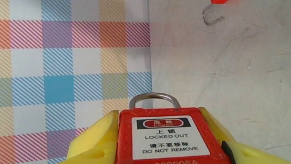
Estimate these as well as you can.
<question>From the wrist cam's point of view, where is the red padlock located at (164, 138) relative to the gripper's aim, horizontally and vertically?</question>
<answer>0.003 m left; 0.011 m up</answer>
